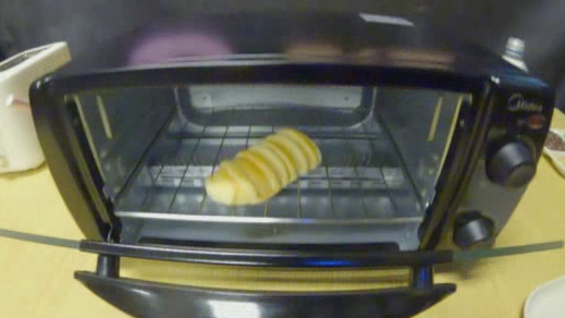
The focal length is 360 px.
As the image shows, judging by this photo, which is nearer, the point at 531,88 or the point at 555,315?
the point at 531,88

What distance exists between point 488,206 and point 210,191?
0.677ft

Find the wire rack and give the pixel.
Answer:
(330, 194)

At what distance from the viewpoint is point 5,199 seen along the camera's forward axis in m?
0.37

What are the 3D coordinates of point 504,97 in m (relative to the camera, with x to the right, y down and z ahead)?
(0.134, -0.045, 0.183)

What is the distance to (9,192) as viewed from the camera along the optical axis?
38.4 cm

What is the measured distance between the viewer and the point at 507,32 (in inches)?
23.50

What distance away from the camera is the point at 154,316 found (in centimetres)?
9.5

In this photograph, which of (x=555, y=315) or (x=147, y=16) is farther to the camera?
(x=147, y=16)

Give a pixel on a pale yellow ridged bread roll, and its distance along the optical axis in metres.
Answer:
[263, 167], 0.258 metres

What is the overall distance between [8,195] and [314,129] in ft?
1.39

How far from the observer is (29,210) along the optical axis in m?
0.35

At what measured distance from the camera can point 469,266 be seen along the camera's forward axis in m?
0.29

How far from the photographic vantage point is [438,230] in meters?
0.25

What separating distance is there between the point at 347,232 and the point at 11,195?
43.0 centimetres

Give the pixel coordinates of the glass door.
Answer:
(263, 255)

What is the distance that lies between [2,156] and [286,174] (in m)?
0.42

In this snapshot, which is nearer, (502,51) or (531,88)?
(531,88)

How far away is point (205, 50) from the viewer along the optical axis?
211 mm

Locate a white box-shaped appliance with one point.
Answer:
(8, 107)

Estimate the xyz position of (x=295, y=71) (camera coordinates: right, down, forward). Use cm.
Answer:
(0.7, -5.4, 18.7)
